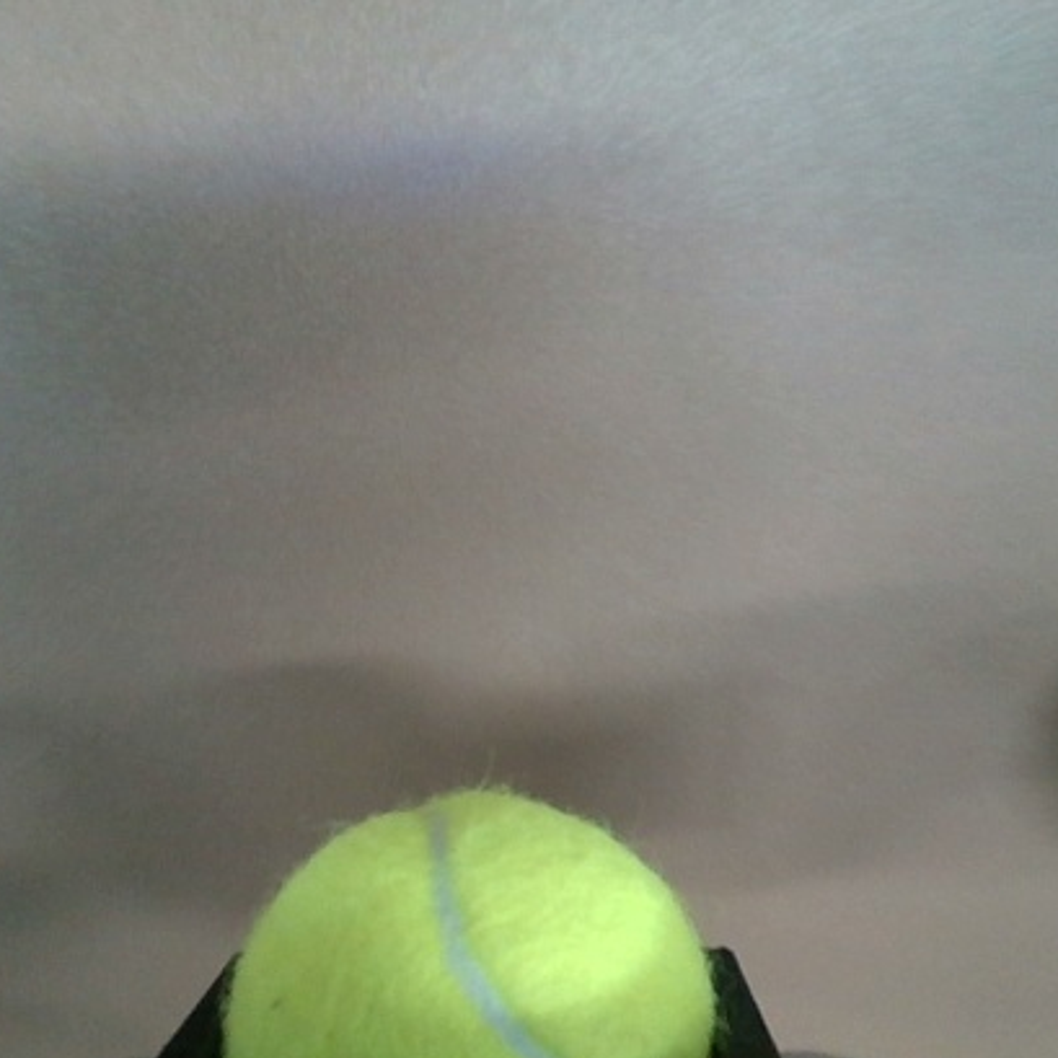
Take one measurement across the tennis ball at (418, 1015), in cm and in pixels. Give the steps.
True size ≈ 6.0 cm
Endpoints: (223, 1015), (712, 1015)
Size in pixels = 712 − 223 = 489 px
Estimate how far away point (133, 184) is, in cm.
16.0
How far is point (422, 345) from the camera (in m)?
0.173
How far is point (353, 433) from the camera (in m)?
0.179
